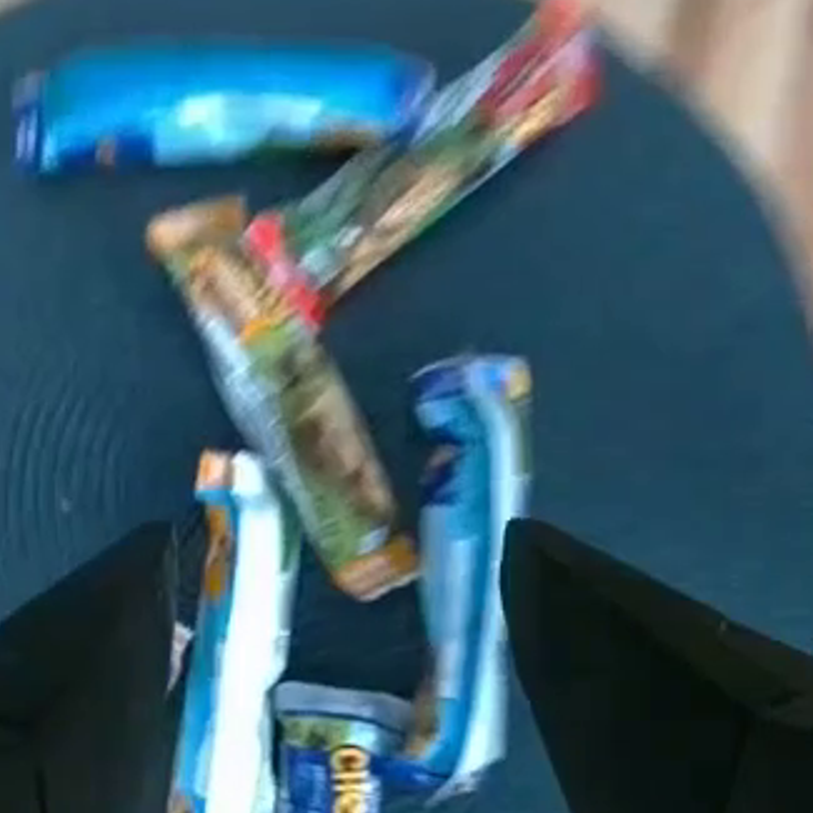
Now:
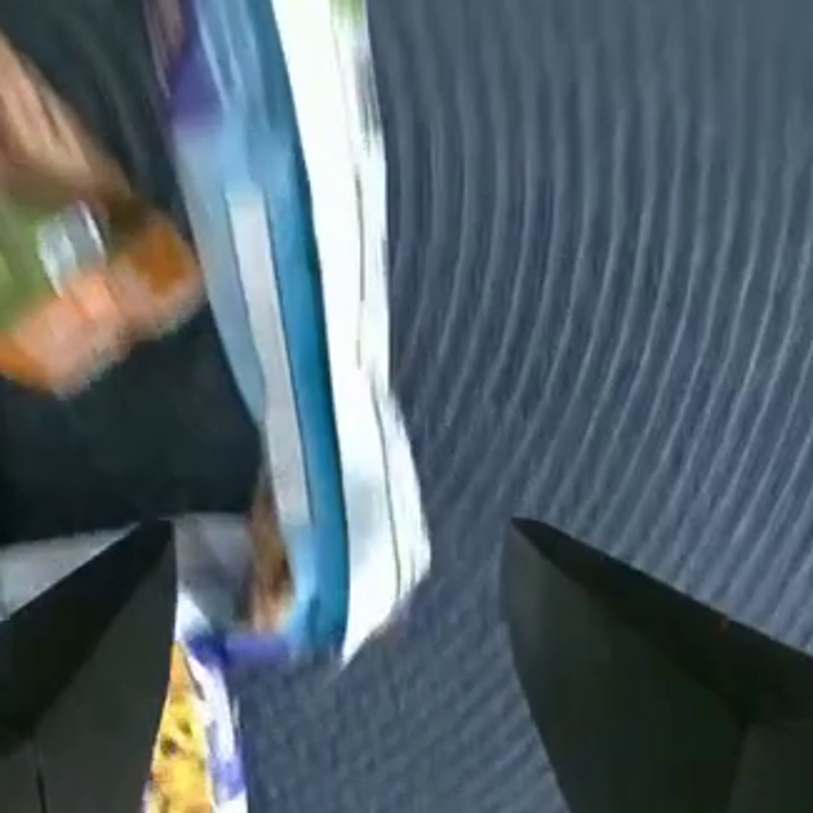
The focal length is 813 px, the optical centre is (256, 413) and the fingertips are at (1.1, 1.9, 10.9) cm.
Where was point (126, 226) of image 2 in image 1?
[391, 536]
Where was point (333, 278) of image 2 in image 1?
[489, 589]
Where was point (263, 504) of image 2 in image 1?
[425, 689]
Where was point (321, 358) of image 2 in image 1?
[483, 620]
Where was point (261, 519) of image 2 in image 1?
[421, 696]
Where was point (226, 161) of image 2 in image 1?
[452, 523]
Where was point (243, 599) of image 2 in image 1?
[402, 741]
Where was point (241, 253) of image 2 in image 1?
[448, 564]
